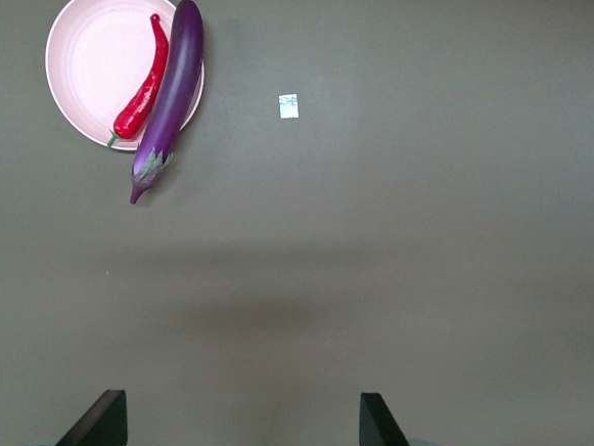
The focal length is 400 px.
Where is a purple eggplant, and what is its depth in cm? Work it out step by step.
Pixel: (179, 81)
Opposite edges: (156, 100), (187, 109)
Apparent size = √((187 − 156)² + (109 − 100)²) = 32 px
Real size ≈ 3.7 cm
Distance from the camera = focal length × real size / apparent size = 400 × 3.7 / 32 = 46.2 cm
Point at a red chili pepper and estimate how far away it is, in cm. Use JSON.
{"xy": [134, 115], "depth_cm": 49.9}
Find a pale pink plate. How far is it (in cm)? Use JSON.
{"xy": [101, 41], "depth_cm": 50.7}
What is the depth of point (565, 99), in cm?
54.3
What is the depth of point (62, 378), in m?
0.61
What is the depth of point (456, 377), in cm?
62.4
